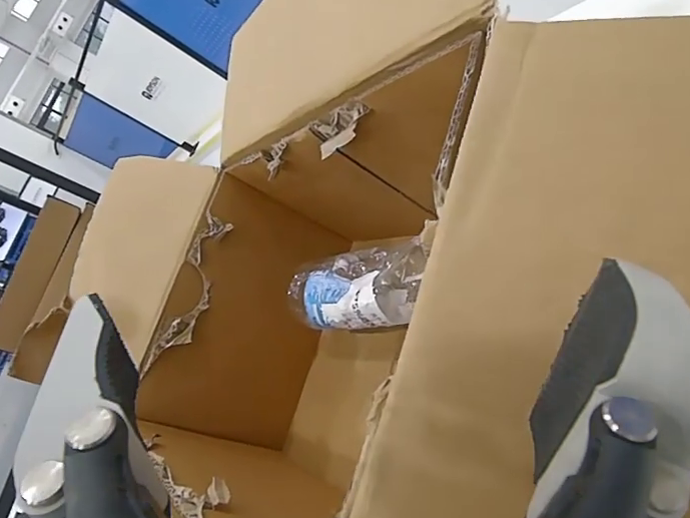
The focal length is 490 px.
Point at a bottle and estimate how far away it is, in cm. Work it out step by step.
Location: (352, 290)
Edges: (353, 252), (371, 329)
Apparent size = √((371 − 353)² + (329 − 252)²) = 79 px
Actual size ≈ 6.6 cm
Distance from the camera = focal length × actual size / apparent size = 490 × 6.6 / 79 = 40.9 cm
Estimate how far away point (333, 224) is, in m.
0.501
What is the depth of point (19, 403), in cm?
83.7
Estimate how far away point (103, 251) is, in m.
0.467
